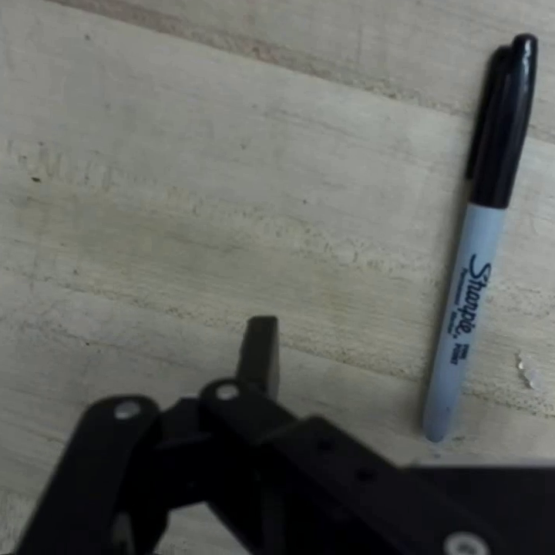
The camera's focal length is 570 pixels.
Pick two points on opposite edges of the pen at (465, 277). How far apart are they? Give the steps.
Actual size ≈ 13.5 cm
Endpoints: (428, 438), (523, 34)
Size in pixels = √((523 - 428)² + (438 - 34)²) = 415 px
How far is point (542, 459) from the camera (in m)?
0.210
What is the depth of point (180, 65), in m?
0.179
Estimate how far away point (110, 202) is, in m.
0.192
